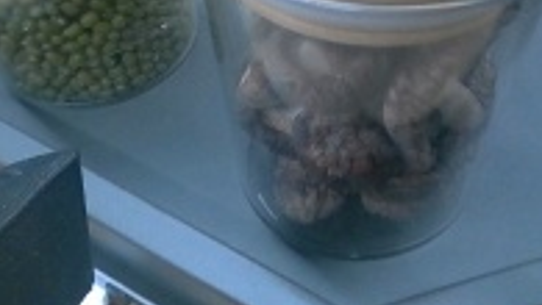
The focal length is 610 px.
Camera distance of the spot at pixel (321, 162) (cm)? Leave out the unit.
11.6
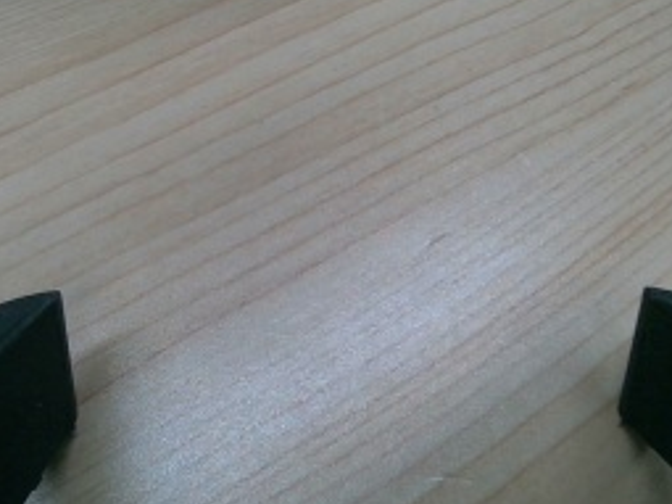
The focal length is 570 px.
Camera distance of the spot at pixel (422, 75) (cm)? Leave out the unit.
12.8
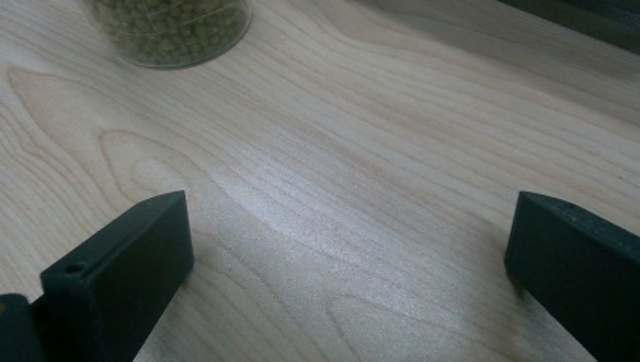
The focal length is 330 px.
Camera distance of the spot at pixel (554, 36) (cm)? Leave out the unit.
12.4
